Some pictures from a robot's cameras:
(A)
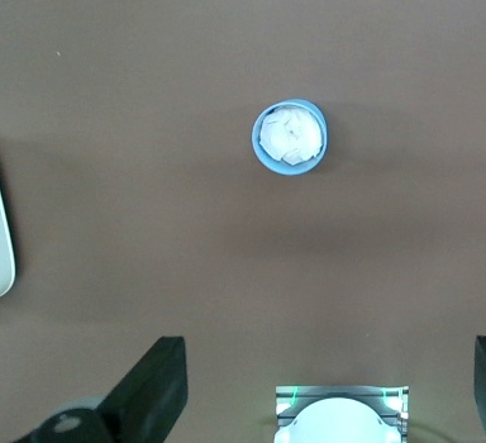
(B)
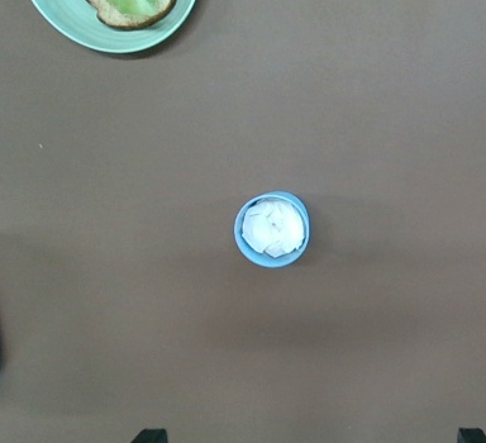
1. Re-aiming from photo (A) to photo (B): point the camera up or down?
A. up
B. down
A.
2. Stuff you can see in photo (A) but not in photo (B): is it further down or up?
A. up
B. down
B.
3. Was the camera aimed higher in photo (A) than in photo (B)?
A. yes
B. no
B.
